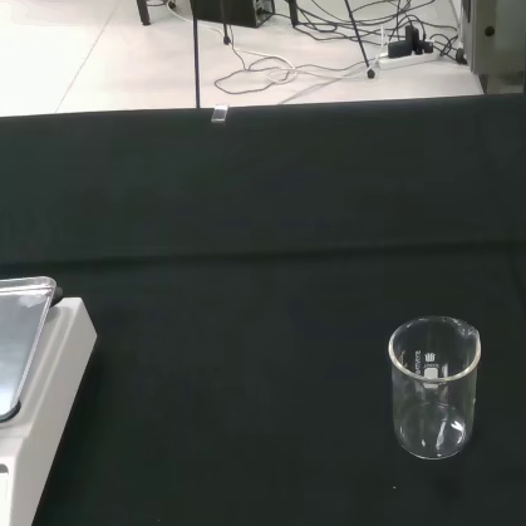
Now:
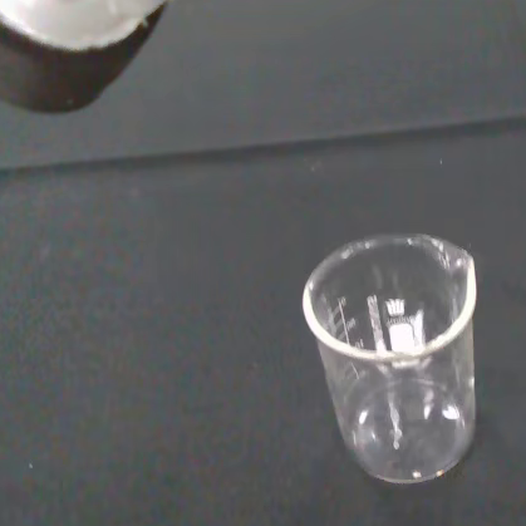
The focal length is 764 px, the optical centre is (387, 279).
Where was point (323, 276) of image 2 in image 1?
[398, 334]
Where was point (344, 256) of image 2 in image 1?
[408, 325]
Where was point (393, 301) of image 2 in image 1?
[429, 354]
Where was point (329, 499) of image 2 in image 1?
[388, 466]
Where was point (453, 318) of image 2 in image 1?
[467, 364]
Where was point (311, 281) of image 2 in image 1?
[393, 336]
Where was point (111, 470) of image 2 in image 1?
[255, 446]
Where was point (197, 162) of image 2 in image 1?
[283, 258]
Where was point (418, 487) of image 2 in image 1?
[437, 461]
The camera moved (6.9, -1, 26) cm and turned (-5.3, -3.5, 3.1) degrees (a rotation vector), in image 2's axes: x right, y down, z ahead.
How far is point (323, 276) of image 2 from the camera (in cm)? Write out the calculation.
Same point in image 1: (398, 334)
Lens distortion: small
Without the rotation = (398, 334) rotated by (5.3, 3.5, -3.1) degrees = (446, 261)
Shift in x = 446 - 323 = 123 px
Pixels from centre = 446 - 387 = 59 px
Depth = (focal length * move right - pixels from centre * move ahead) / shift = (764 * 6.9 - 59 * 26) / 123 = (5271.6 - 1534) / 123 = 3737.6 / 123 = 30.4 cm
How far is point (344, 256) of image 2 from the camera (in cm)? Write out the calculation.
Same point in image 1: (408, 325)
Lens distortion: small
Without the rotation = (408, 325) rotated by (5.3, 3.5, -3.1) degrees = (455, 252)
Shift in x = 455 - 344 = 111 px
Pixels from centre = 455 - 387 = 68 px
Depth = (focal length * move right - pixels from centre * move ahead) / shift = (764 * 6.9 - 68 * 26) / 111 = (5271.6 - 1768) / 111 = 3503.6 / 111 = 31.6 cm
